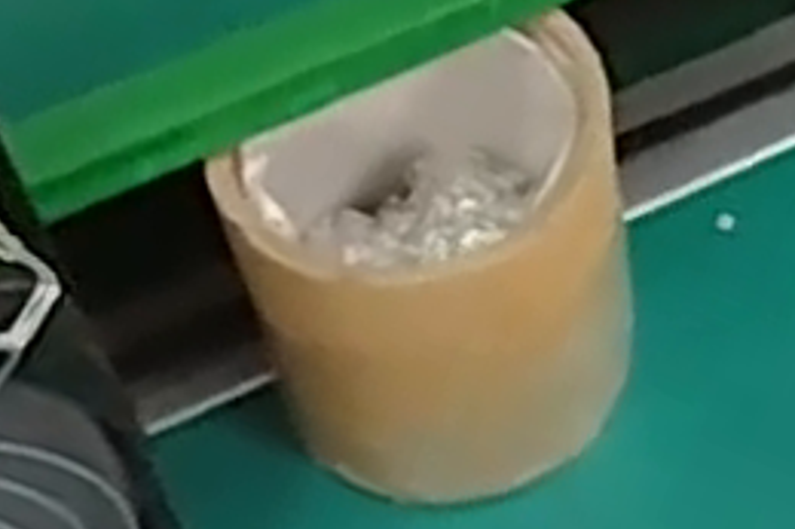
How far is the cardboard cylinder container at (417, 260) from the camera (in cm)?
44.6
